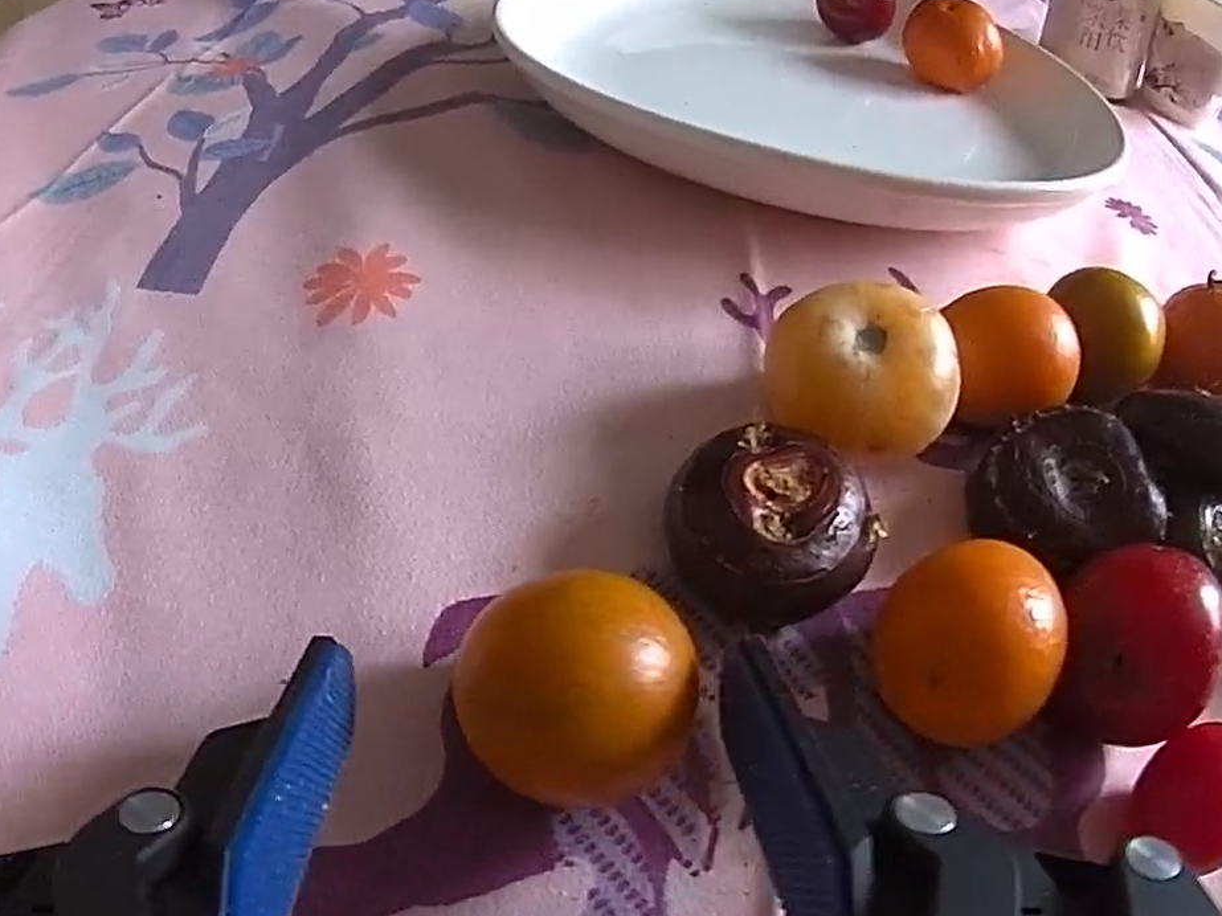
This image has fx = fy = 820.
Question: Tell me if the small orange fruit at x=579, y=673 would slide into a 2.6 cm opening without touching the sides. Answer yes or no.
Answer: No

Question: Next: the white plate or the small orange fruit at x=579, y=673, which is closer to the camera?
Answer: The small orange fruit

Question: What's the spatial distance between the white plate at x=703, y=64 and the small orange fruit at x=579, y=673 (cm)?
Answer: 28.9 cm

